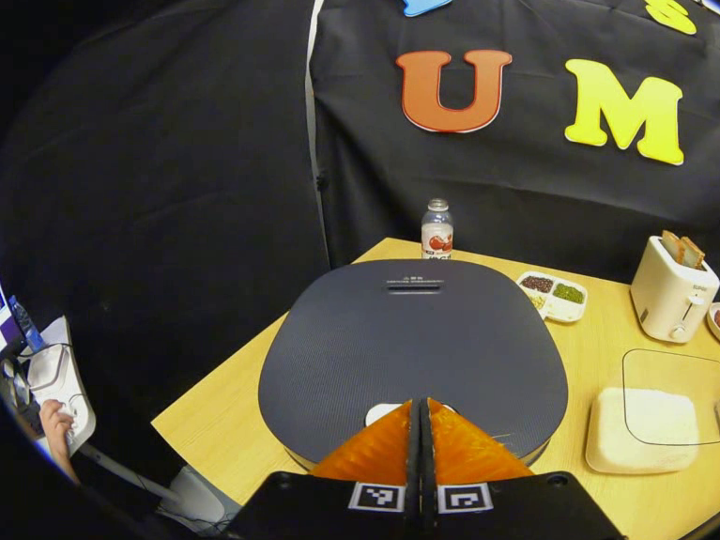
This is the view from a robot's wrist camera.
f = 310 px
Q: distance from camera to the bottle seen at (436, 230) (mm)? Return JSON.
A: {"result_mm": 558}
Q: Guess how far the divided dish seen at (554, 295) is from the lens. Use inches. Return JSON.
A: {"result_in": 20.2}
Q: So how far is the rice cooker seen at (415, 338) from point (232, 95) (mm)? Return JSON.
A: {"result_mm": 843}
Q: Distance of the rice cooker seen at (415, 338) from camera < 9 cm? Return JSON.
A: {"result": false}
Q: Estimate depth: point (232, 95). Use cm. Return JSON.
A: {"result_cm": 63.8}
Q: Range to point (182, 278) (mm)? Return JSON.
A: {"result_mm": 774}
